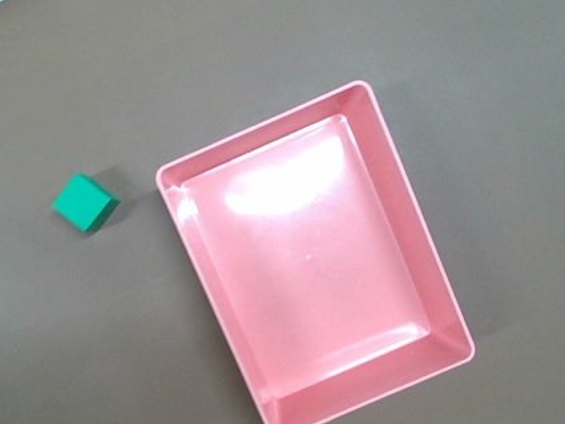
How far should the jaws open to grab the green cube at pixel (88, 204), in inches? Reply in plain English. The span of the green cube at pixel (88, 204) from edge to edge is 2.2in.
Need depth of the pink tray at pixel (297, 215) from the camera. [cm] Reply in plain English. The depth of the pink tray at pixel (297, 215) is 62.5cm.
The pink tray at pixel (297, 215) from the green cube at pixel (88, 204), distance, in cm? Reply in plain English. Between the pink tray at pixel (297, 215) and the green cube at pixel (88, 204), the distance is 24.3cm.
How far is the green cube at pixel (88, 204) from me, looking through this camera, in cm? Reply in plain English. From the lens, the green cube at pixel (88, 204) is about 57.7cm away.
